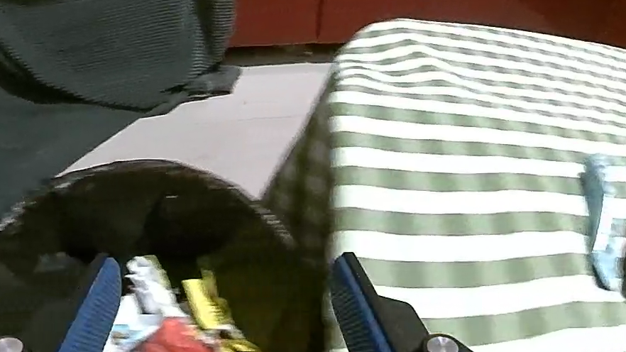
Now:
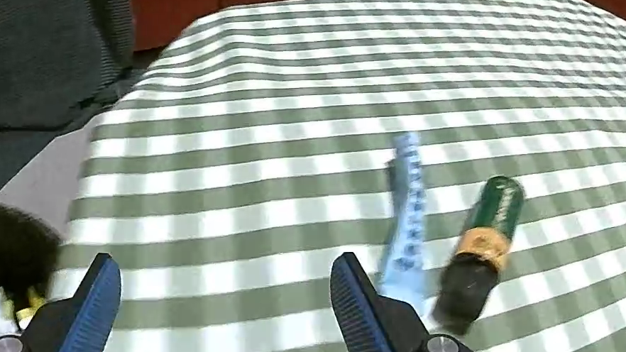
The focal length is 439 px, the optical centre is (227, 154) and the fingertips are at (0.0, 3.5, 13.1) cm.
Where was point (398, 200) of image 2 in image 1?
[593, 203]
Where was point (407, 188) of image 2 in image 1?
[601, 194]
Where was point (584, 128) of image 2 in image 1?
out of view
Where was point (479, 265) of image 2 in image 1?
out of view
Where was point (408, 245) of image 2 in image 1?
[610, 236]
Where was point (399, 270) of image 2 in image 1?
[606, 255]
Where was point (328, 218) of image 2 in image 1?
[550, 209]
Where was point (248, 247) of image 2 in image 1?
[501, 225]
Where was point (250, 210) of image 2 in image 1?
[496, 195]
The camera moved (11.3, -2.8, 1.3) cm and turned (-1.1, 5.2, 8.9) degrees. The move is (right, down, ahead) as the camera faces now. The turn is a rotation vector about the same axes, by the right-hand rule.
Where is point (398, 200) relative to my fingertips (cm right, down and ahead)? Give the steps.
Same point in image 1: (593, 203)
Lens distortion: too large to triangulate
Depth ≈ 19.0 cm
Right of the camera ≈ 7.8 cm
Down from the camera ≈ 2.1 cm
From the fingertips = (right, down, depth) - fingertips = (7.8, 2.1, 19.0) - (0.0, 3.5, 13.1) = (7.8, -1.4, 5.9) cm
Would closing now pinch that exact spot? no
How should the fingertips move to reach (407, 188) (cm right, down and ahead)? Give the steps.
Same point in image 1: (601, 194)
Lens distortion: too large to triangulate
Depth ≈ 18.1 cm
Right of the camera ≈ 7.9 cm
Down from the camera ≈ 1.5 cm
From the fingertips = (right, down, depth) - fingertips = (7.9, 1.5, 18.1) - (0.0, 3.5, 13.1) = (7.9, -2.0, 5.0) cm
Would closing now pinch that exact spot? no
